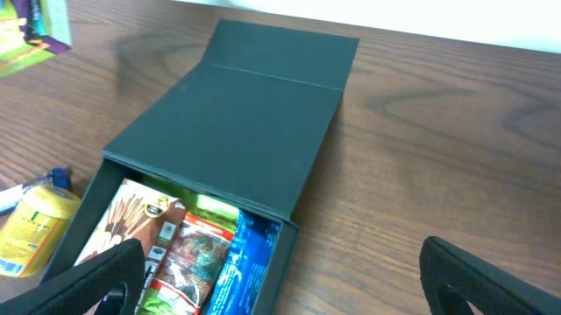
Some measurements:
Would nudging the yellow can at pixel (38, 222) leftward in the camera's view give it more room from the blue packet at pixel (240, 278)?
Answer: Yes.
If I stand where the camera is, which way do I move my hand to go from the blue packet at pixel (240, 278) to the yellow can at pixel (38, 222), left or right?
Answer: Left.
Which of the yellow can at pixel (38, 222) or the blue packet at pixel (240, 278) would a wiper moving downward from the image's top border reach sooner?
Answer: The yellow can.
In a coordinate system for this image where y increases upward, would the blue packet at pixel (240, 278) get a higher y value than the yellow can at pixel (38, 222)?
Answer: No.
